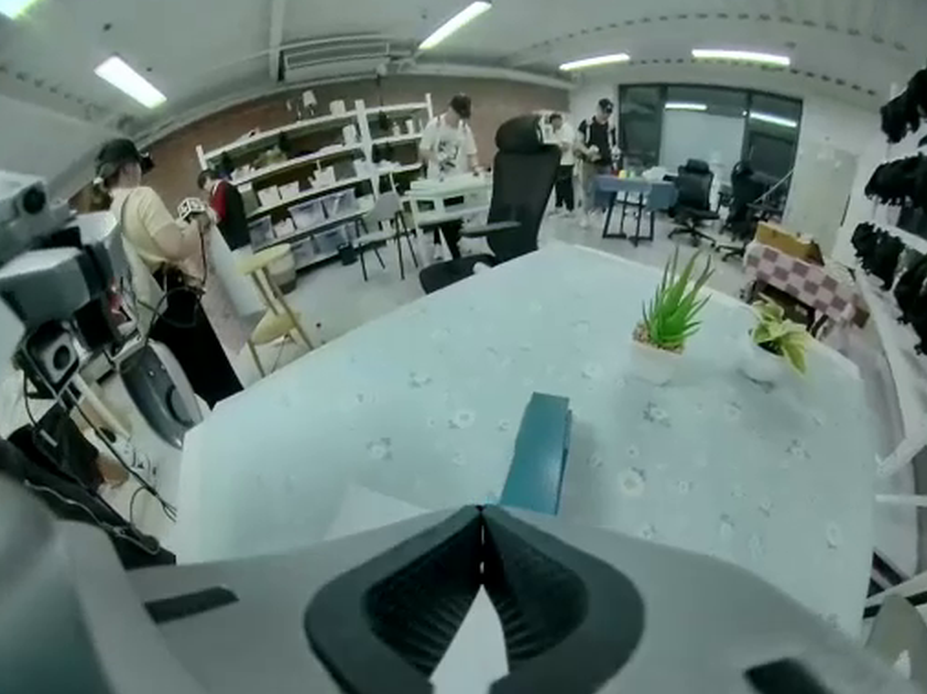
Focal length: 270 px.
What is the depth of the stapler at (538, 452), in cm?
16.7
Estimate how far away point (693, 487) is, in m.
0.17
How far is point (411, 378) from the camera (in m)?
0.30
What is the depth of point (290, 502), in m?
0.20
